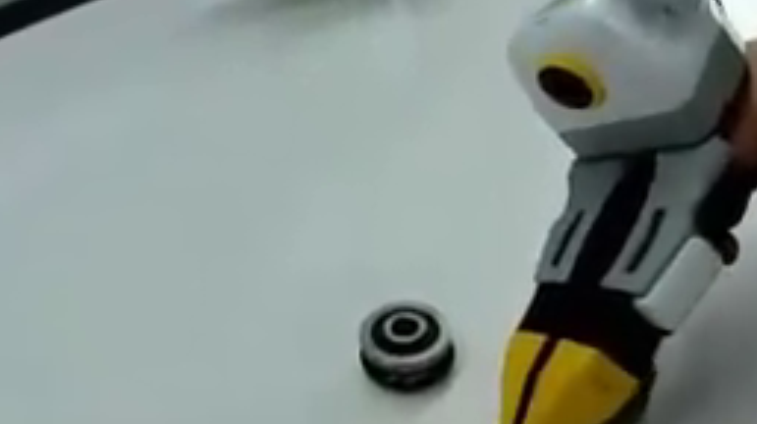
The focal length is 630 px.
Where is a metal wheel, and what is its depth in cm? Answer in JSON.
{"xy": [405, 343], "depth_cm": 26.7}
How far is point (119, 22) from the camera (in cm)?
86.3
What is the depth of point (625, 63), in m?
0.207
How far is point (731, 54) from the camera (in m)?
0.216
